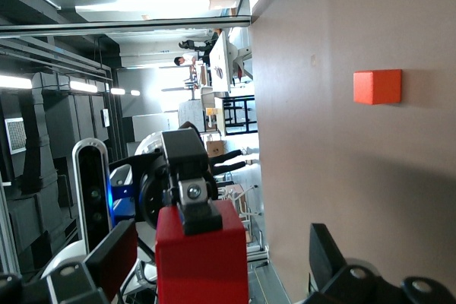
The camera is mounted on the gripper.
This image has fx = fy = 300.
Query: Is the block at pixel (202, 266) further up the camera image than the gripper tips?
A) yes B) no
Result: B
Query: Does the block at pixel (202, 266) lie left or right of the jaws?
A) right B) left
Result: B
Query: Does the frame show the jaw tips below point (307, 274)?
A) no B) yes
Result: A
